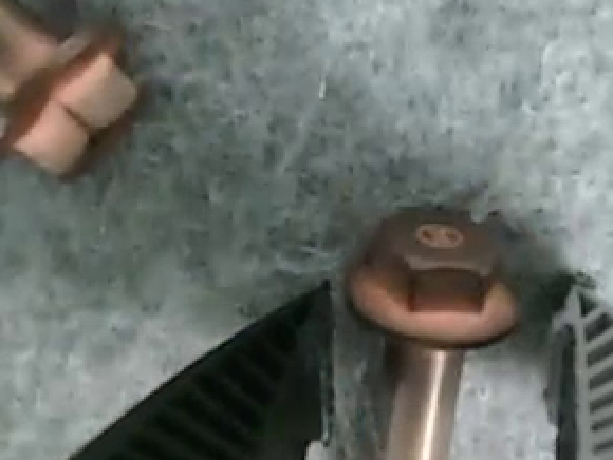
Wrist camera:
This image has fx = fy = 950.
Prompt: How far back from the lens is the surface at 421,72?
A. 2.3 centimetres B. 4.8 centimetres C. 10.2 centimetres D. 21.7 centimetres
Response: C

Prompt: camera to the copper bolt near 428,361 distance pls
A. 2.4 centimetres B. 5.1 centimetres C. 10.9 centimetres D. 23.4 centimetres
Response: C

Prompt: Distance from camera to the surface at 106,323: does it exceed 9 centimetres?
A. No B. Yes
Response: B

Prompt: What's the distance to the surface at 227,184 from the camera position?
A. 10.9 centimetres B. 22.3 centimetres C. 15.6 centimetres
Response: A

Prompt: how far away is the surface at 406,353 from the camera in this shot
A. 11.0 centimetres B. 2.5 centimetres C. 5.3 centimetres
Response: A

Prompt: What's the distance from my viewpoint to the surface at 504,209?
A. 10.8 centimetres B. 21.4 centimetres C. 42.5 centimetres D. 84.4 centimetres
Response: A

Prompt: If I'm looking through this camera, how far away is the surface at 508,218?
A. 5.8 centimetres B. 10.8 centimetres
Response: B

